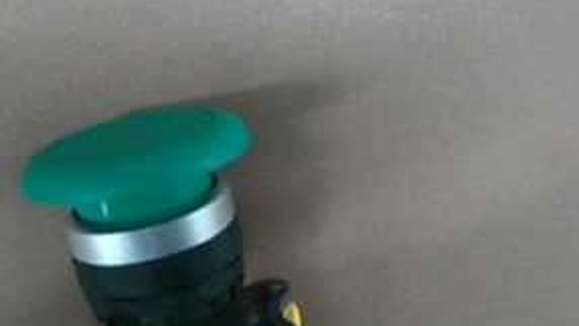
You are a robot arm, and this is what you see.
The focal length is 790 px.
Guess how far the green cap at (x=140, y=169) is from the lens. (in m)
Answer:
0.126
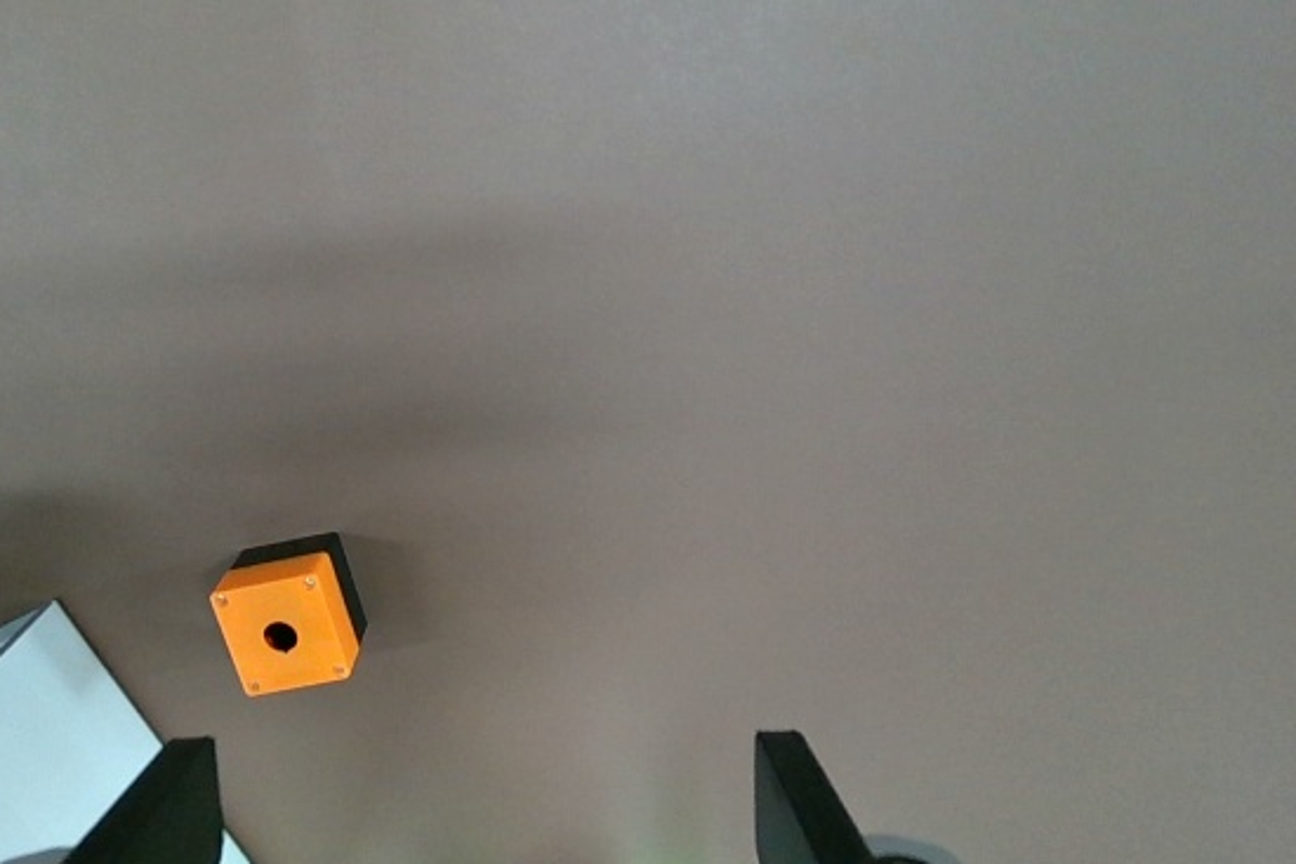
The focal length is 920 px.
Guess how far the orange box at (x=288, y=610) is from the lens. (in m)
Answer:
0.574
